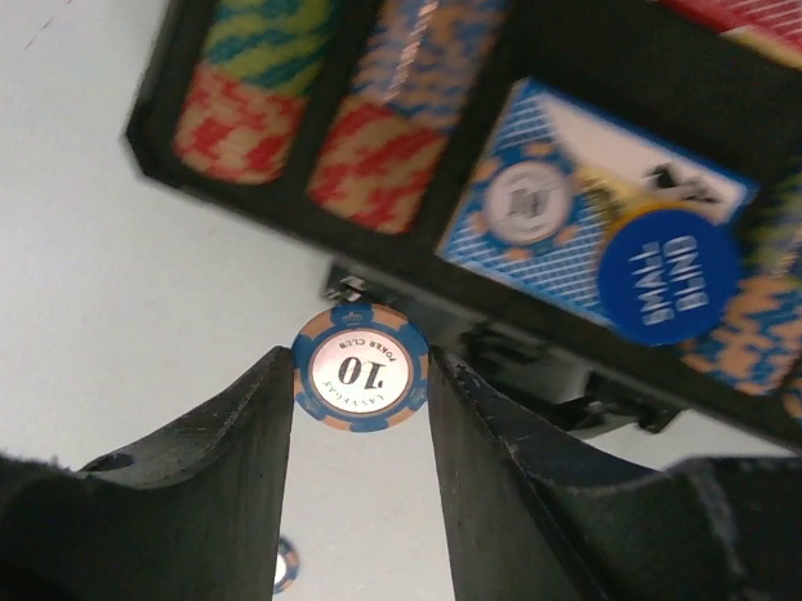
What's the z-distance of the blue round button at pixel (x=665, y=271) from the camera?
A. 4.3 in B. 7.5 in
B.
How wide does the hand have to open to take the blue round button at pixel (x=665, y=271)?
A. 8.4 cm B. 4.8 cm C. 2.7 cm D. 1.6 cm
B.
